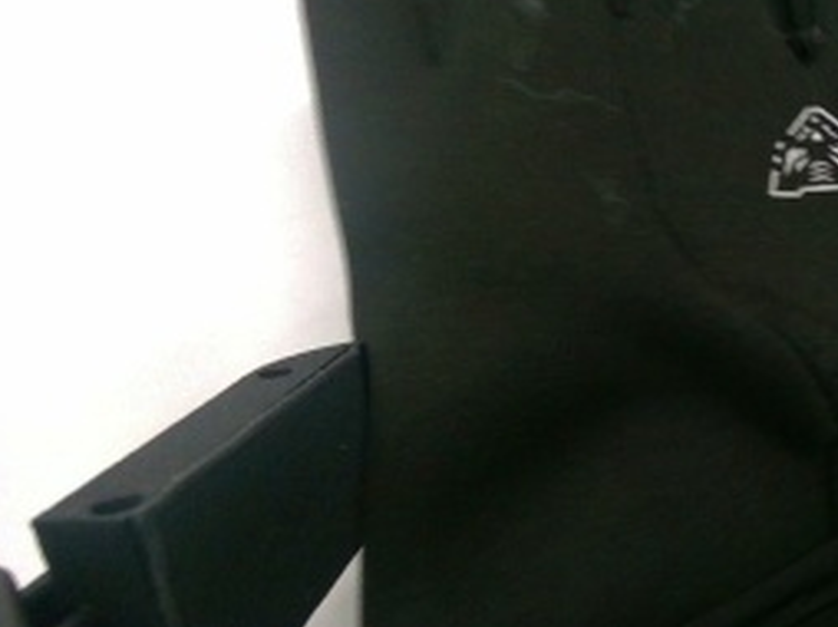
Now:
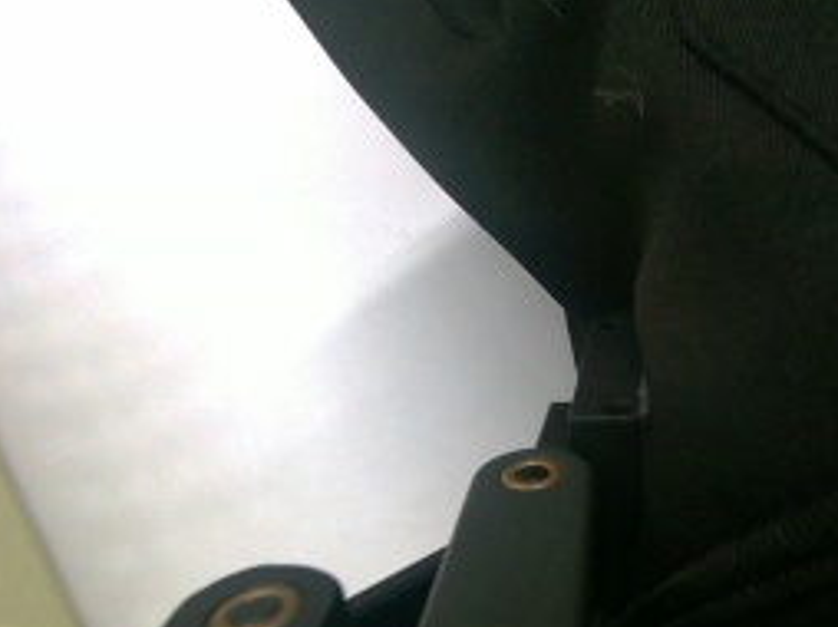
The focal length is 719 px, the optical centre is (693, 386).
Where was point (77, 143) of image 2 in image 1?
out of view
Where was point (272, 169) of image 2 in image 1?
out of view
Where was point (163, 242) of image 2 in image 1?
out of view
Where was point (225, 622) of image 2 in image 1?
on the gripper
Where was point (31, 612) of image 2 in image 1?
out of view
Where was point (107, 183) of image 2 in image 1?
out of view
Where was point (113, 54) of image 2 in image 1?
out of view
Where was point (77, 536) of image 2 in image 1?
out of view
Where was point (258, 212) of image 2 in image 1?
out of view
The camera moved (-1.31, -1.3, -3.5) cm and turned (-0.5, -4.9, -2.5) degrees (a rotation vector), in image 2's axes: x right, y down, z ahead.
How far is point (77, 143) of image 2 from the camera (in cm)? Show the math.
Same point in image 1: out of view, so can't triangulate
Estimated depth ≈ 17.6 cm
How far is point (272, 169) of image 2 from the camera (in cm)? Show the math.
Same point in image 1: out of view, so can't triangulate
Estimated depth ≈ 17.4 cm
